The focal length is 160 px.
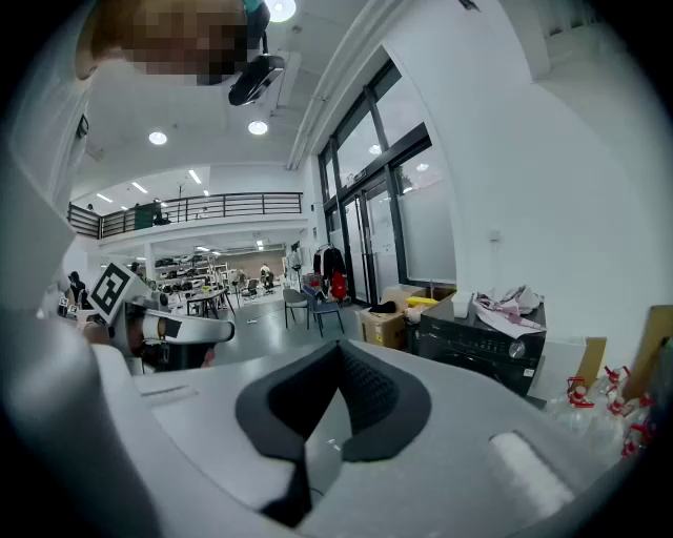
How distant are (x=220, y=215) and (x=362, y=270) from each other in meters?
4.707

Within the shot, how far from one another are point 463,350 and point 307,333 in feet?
7.629

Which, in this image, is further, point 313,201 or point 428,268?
point 313,201

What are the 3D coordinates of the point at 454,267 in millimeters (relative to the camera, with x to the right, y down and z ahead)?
(1375, 39, 1591)

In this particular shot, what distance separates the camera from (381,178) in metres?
2.397

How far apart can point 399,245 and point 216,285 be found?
18.450 ft

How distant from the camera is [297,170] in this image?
542.1 cm

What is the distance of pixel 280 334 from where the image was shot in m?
2.523

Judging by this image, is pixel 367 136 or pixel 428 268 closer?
pixel 428 268

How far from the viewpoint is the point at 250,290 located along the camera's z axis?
5749 mm

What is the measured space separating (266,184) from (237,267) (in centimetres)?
339.7

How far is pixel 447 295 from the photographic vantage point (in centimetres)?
172.5

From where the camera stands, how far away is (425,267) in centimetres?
197.5

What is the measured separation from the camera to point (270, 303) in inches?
188.31

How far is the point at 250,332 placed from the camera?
8.640 ft

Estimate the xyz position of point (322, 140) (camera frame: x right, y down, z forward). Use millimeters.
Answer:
(-397, -3503, 3802)

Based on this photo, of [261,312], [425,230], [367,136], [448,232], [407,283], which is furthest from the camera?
[261,312]

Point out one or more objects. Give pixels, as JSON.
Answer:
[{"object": "black washing machine", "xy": [478, 342]}]
